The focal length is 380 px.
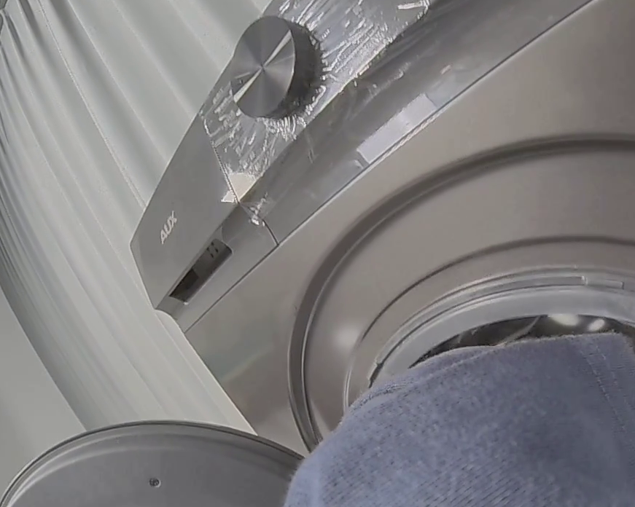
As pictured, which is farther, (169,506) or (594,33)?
(169,506)

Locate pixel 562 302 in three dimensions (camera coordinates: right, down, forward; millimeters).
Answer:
(126, 22, 172)

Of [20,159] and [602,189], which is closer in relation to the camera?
[602,189]

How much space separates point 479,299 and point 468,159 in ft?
0.256

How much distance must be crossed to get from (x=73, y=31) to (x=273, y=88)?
5.114 feet

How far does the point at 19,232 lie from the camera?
92.16 inches

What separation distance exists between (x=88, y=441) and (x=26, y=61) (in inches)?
82.48

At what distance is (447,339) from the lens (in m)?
0.221

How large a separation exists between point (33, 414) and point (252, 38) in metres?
4.091

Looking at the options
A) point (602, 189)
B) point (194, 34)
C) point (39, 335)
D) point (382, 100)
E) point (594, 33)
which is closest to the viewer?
point (594, 33)

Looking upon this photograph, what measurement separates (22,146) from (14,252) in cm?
123.1

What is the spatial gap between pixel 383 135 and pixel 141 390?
204.5 centimetres

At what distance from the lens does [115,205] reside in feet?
4.404

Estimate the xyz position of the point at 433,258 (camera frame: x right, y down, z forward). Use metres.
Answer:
(0.068, 0.002, 0.216)

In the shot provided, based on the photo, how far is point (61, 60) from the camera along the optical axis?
1.315m

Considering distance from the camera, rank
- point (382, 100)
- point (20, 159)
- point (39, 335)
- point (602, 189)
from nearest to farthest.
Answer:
point (602, 189) < point (382, 100) < point (20, 159) < point (39, 335)

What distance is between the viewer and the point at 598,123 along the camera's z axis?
0.137 meters

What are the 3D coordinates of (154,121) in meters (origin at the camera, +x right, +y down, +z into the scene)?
(-0.485, -0.403, 1.074)

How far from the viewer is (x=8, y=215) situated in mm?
2426

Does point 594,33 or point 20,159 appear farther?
point 20,159

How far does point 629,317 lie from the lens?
5.98 inches

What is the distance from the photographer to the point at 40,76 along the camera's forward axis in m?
1.473

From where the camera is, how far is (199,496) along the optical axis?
28.4cm
